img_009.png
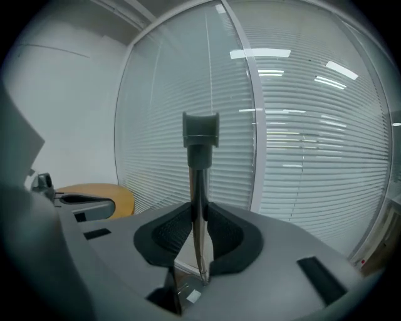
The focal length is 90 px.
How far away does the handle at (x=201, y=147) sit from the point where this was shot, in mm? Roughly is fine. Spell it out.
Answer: eighty-three millimetres
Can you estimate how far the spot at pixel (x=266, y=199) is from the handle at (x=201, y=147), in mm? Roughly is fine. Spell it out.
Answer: two hundred ninety-eight millimetres
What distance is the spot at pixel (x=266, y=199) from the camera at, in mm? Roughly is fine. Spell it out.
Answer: two hundred forty-nine millimetres
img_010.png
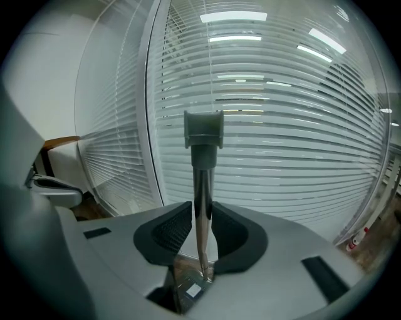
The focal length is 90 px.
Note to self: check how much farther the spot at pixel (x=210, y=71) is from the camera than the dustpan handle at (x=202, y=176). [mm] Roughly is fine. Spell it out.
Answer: forty-nine millimetres
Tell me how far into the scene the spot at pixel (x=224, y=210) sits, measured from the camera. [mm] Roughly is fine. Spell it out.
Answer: seventy-nine millimetres
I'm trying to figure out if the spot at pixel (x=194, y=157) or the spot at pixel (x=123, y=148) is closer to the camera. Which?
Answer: the spot at pixel (x=194, y=157)
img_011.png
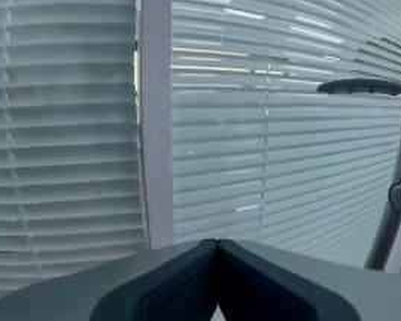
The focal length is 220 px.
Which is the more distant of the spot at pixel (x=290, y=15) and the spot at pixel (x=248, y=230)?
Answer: the spot at pixel (x=248, y=230)
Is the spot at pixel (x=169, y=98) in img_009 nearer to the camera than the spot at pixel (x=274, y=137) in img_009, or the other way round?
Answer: the spot at pixel (x=274, y=137) in img_009
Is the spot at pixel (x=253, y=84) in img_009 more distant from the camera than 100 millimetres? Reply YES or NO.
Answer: YES
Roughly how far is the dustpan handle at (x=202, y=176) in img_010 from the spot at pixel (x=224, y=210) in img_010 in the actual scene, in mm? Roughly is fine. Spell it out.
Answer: thirty-nine millimetres
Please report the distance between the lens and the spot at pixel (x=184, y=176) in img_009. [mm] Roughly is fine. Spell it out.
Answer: three hundred fifty-seven millimetres
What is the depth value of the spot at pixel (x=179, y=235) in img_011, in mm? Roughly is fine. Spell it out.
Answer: two hundred eighty-six millimetres
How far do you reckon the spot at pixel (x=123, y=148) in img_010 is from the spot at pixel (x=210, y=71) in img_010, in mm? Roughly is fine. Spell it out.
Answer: three hundred twenty millimetres
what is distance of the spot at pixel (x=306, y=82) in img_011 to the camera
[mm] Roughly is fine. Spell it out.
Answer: two hundred ninety-one millimetres
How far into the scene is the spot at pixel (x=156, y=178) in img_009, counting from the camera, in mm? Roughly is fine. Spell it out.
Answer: four hundred twenty millimetres
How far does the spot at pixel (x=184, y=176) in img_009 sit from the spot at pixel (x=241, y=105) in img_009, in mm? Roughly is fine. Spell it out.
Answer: three hundred twelve millimetres
